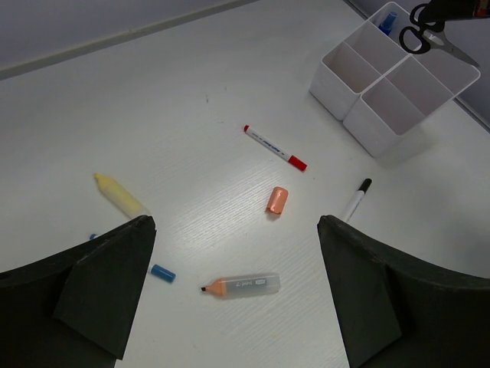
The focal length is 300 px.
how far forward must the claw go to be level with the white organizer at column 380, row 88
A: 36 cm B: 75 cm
A
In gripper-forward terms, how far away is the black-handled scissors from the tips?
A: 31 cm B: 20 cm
A
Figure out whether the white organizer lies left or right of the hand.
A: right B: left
A
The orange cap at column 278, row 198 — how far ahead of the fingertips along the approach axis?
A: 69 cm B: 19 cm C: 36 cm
B
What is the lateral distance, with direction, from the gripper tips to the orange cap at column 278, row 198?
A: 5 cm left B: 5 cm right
B
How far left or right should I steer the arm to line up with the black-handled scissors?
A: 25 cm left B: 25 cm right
B
